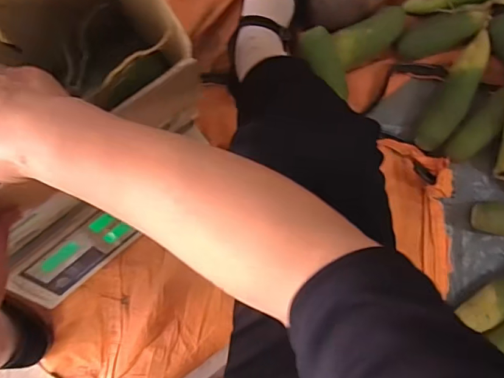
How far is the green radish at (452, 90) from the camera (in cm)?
72.9
